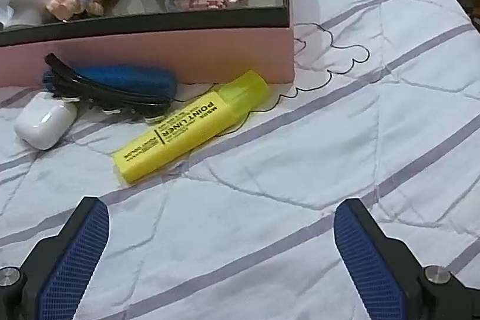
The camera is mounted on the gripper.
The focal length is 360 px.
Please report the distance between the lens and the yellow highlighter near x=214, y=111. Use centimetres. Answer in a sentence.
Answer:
From the viewpoint of this photo, the yellow highlighter near x=214, y=111 is 21.1 centimetres away.
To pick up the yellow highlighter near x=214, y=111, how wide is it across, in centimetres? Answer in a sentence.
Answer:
The real-world width of the yellow highlighter near x=214, y=111 is close to 2.5 centimetres.
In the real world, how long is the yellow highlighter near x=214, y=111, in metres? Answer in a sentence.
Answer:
The real-world length of the yellow highlighter near x=214, y=111 comes to approximately 0.101 metres.
